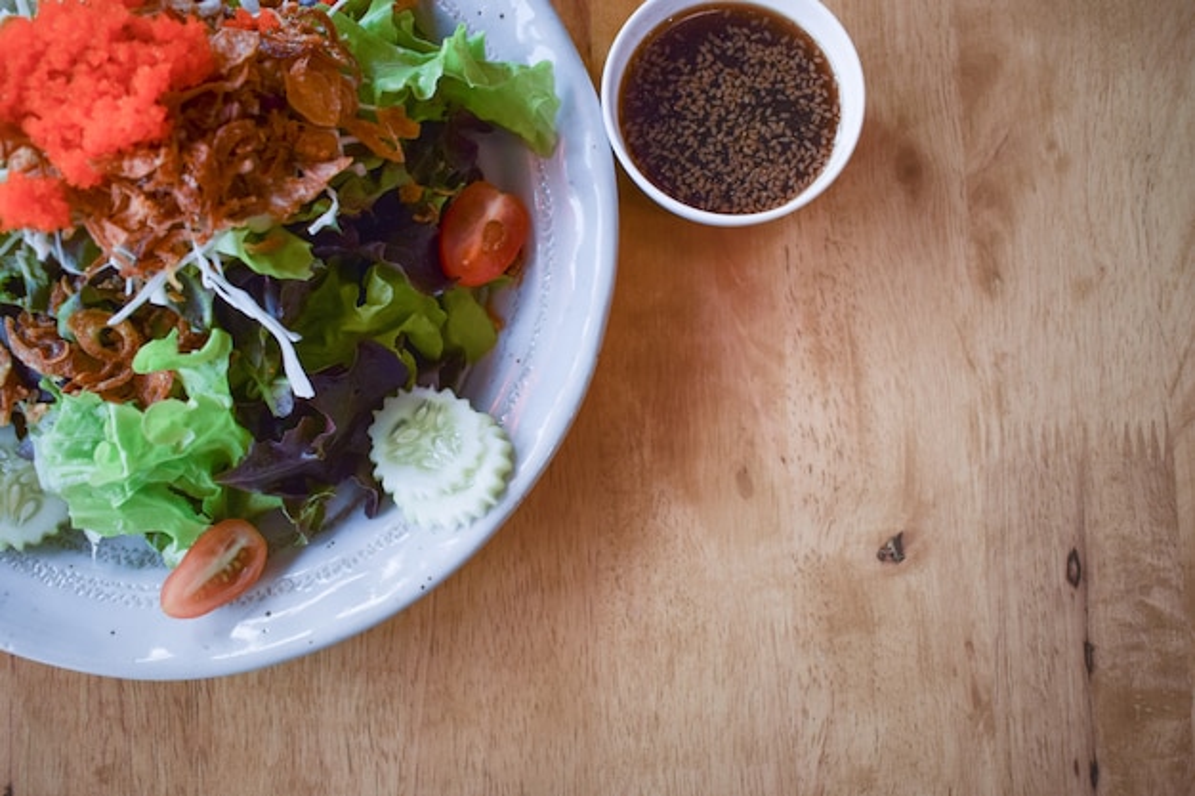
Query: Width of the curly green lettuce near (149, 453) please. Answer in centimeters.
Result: 5.5 cm.
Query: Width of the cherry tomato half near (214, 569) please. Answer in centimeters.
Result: 2.0 cm.
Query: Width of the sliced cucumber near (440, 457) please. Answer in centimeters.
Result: 3.6 cm.
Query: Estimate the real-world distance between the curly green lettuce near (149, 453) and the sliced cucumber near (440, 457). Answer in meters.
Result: 0.082 m.
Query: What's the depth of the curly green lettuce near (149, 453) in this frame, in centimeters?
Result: 43.0 cm.
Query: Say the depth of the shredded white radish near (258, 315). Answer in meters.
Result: 0.417 m.
